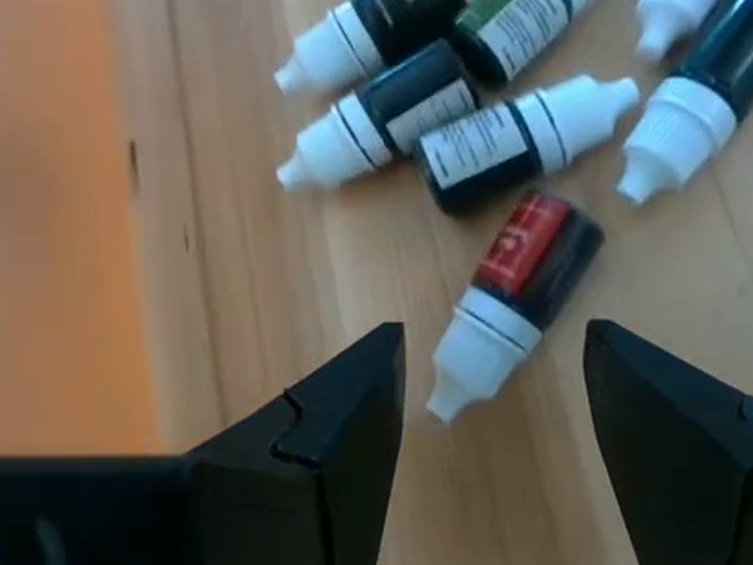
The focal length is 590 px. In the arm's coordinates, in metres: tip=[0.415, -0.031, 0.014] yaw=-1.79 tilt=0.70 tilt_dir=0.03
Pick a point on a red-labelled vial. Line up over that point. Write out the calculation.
Red-labelled vial: pixel (514, 287)
Where the gripper would land: (500, 351)
Gap right in the picture ~ 0.003 m
Gap up in the picture ~ 0.012 m
Picture right, in the arm's axes = (cos(yaw), sin(yaw)) = (cos(-1.79), sin(-1.79)) = (-0.217, -0.976)
Picture up, in the arm's axes = (-sin(yaw), cos(yaw)) = (0.976, -0.217)
Move = gap right * picture right + gap up * picture up = 0.003 * (-0.217, -0.976) + 0.012 * (0.976, -0.217) = (0.011, -0.006) m
New position = tip + move = (0.415, -0.031) + (0.011, -0.006) = (0.426, -0.037) m
Length of the move = sqrt(0.011**2 + (-0.006)**2) = 0.013 m
Lined up already (within 0.02 m)? 0.013 < 0.02, so yes
